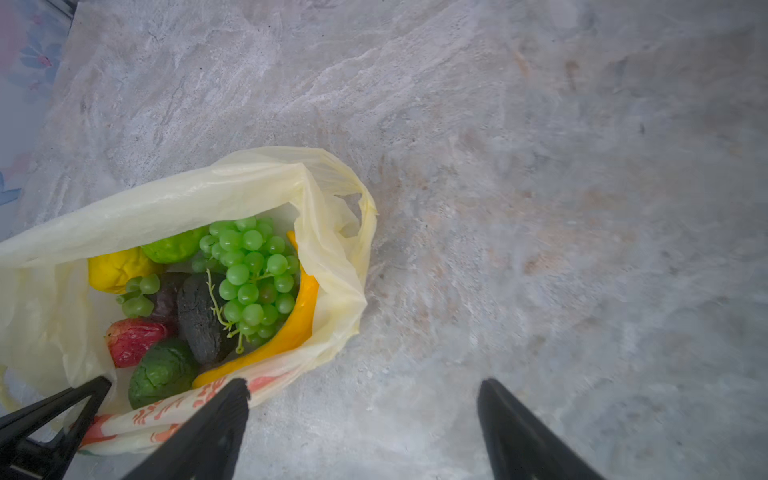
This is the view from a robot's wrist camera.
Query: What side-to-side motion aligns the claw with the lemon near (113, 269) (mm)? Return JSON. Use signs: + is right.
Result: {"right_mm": -257}
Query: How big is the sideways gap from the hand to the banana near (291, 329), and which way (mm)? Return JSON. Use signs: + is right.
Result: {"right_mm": -71}
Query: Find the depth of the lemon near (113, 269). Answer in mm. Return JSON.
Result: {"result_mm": 269}
